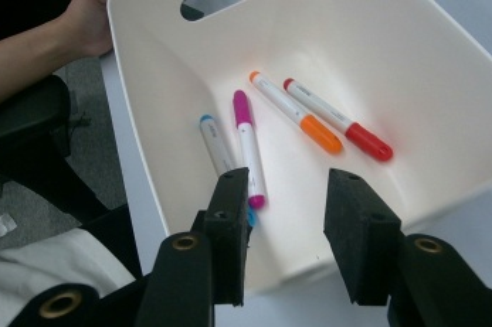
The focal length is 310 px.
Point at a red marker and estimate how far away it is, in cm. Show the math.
Position in the image: (359, 136)
Endpoints: (285, 80), (389, 158)
Apparent span = √((389 − 285)² + (158 − 80)²) = 130 px
Actual span ≈ 13.2 cm
Depth = focal length × actual span ÷ apparent span = 310 × 13.2 ÷ 130 = 31.5 cm
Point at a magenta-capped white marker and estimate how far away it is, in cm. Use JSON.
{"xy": [257, 187], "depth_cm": 29.0}
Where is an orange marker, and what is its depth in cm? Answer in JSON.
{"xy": [302, 118], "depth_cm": 30.4}
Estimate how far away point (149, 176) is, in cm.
15.5
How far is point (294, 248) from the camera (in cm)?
27.0
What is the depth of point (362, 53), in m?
0.273
